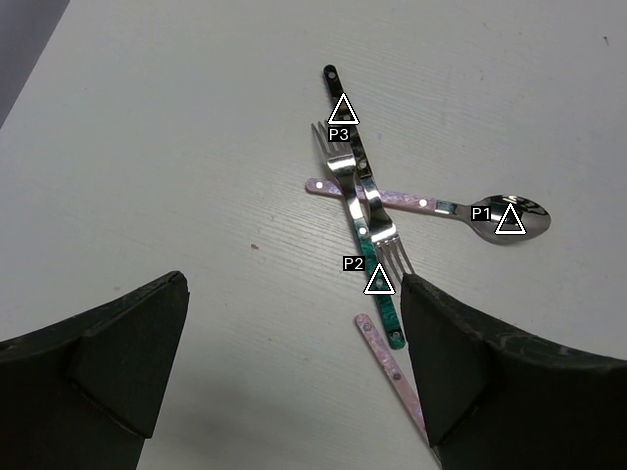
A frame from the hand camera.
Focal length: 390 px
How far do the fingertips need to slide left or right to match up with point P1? Right: 17.6 centimeters
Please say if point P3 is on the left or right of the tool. Right
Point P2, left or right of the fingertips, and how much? Right: 6.5 centimeters
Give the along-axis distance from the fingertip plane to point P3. 22.8 centimeters
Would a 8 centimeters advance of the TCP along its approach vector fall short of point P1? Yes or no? Yes
